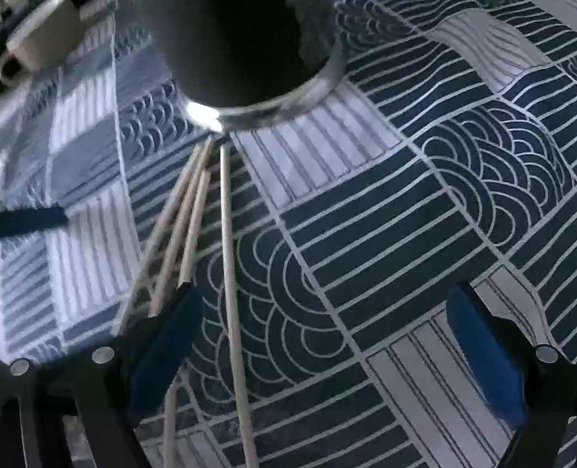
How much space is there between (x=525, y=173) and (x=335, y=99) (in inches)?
4.56

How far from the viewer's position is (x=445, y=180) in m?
0.148

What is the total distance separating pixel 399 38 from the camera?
194 mm

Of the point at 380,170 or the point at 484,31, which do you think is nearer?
the point at 380,170

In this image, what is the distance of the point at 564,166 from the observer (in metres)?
0.134

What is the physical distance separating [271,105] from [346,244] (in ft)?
0.302

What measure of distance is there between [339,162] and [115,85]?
0.713 feet

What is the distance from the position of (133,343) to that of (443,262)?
12.3cm

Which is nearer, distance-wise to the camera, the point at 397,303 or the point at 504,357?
the point at 504,357

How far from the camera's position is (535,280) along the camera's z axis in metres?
0.119

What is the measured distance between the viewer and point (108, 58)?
0.892ft

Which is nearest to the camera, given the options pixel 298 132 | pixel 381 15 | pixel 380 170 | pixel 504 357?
pixel 504 357

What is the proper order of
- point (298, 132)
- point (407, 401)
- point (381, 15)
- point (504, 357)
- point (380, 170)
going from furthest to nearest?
point (381, 15)
point (298, 132)
point (380, 170)
point (407, 401)
point (504, 357)

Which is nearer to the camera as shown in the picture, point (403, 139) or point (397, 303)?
point (397, 303)

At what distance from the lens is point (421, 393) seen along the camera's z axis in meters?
0.116

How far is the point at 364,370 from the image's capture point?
125 mm

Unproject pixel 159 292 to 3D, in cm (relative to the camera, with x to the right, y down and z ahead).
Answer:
(-6.4, 3.0, 15.5)

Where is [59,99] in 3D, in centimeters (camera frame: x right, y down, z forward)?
(-24.2, -12.9, 26.5)

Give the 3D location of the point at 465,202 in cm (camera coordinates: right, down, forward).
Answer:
(8.3, -1.4, 14.1)

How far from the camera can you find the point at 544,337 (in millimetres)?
109

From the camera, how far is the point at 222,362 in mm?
139

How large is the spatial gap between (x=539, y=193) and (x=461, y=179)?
45mm
